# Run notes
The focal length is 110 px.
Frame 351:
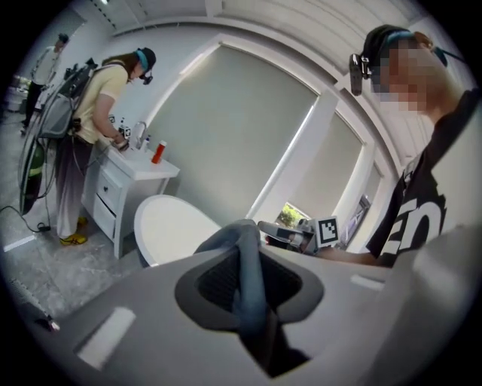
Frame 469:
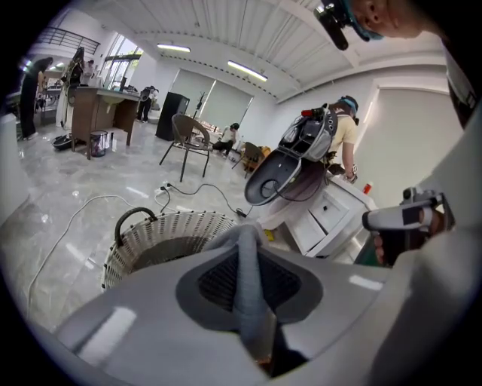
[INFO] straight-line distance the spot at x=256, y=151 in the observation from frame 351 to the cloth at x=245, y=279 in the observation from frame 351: 1139 mm
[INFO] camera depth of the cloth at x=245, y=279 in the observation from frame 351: 76 mm
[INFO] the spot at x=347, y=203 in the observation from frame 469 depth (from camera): 589 mm
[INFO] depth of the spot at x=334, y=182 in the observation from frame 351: 1158 mm
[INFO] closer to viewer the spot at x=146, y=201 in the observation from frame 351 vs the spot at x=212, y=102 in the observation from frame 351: the spot at x=146, y=201 in the observation from frame 351
